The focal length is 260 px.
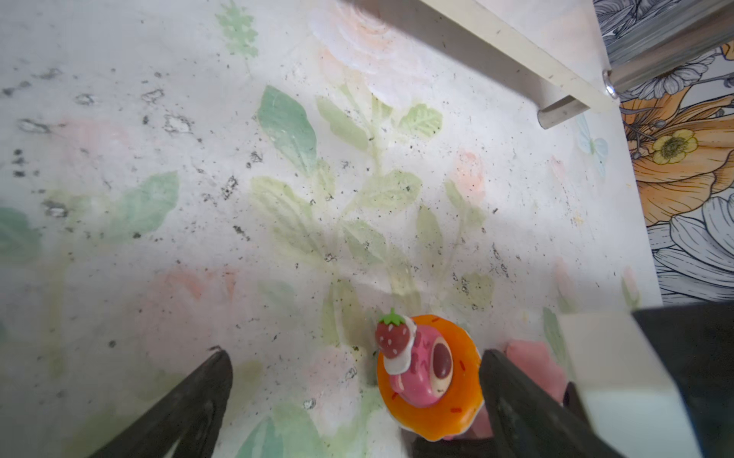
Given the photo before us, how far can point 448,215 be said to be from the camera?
208 mm

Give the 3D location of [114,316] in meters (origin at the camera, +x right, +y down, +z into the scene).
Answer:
(-0.097, 0.036, 0.103)

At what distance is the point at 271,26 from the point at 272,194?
0.104 m

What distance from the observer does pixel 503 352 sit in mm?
208

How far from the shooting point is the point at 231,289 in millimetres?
124

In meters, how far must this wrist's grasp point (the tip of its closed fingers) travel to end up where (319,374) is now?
0.053

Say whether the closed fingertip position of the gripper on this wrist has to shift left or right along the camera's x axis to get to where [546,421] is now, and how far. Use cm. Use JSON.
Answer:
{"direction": "right", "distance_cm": 4.8}

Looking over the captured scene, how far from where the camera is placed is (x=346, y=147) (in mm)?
172

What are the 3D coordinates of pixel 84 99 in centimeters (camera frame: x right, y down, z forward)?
(-11.8, -4.9, 11.1)

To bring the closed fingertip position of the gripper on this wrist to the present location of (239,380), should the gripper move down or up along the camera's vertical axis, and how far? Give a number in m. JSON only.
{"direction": "down", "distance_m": 0.018}

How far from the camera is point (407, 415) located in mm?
125

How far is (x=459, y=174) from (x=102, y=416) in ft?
0.814

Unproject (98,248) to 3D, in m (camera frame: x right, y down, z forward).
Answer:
(-0.105, 0.011, 0.104)

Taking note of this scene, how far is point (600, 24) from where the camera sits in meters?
0.555

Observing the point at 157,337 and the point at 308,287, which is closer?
the point at 157,337

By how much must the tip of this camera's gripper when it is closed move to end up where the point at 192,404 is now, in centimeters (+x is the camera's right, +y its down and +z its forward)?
(-4.7, -0.1, -2.0)

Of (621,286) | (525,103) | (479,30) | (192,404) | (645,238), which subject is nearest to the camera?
(192,404)

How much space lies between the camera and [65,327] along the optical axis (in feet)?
0.314

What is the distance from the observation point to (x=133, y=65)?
12.2cm

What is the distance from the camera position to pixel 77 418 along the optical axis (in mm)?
93

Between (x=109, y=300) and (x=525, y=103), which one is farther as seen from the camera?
(x=525, y=103)

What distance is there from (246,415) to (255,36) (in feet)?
0.632

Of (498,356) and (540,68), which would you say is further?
(540,68)

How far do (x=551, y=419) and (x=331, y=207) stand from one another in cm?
12.7

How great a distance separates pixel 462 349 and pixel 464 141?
0.173m

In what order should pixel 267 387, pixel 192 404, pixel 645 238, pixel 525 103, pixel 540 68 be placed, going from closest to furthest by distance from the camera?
pixel 192 404, pixel 267 387, pixel 540 68, pixel 525 103, pixel 645 238

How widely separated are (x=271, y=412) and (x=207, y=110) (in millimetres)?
145
